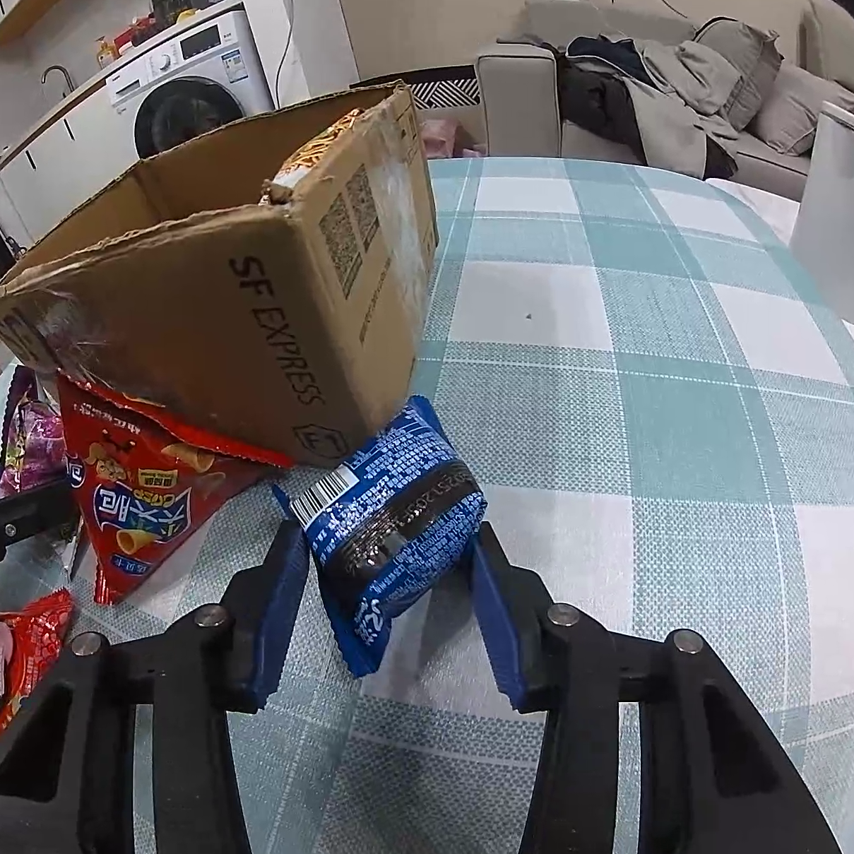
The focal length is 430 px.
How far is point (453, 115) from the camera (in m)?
1.584
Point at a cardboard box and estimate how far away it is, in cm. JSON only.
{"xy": [272, 323], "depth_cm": 11.2}
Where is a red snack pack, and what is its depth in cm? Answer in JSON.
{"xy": [150, 476], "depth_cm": 14.1}
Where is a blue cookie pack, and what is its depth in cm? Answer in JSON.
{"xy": [390, 520], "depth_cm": 11.7}
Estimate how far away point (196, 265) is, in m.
0.100
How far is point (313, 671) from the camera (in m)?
0.127
